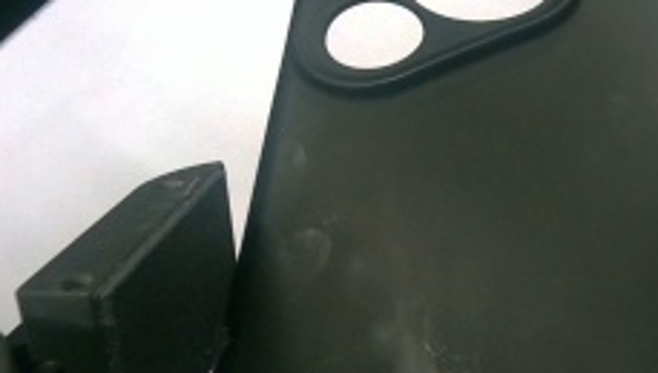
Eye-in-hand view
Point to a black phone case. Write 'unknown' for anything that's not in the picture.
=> (475,282)
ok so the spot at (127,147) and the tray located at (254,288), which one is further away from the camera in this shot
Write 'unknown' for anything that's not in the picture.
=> unknown
